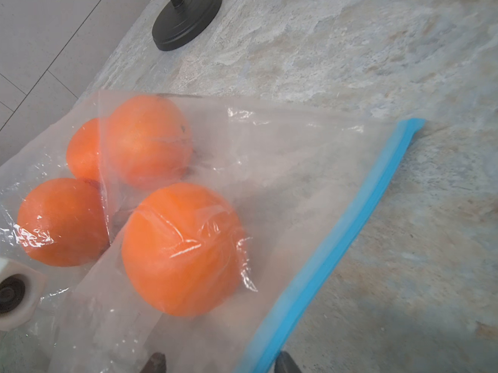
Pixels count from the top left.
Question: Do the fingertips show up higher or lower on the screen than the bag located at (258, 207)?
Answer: The fingertips are lower in the photo.

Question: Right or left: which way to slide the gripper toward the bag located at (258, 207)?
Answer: Confirmed: right.

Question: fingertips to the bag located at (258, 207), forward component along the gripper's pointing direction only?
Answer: 124 mm in the pointing direction.

